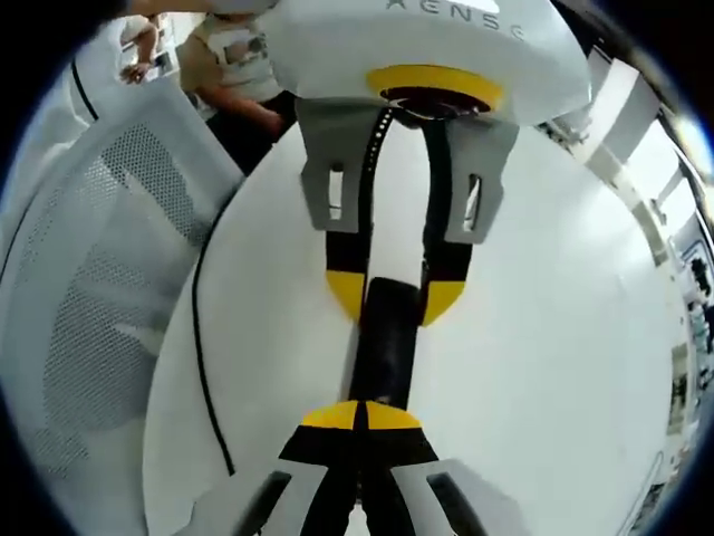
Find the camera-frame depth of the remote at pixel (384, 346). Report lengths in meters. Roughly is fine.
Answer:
0.15 meters.
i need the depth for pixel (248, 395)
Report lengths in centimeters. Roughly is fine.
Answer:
14 centimeters.
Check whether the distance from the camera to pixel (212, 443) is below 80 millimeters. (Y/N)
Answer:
N.
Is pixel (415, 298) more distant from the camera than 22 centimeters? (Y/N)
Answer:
N.
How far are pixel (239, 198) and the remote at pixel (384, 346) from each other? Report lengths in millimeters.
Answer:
194 millimeters.
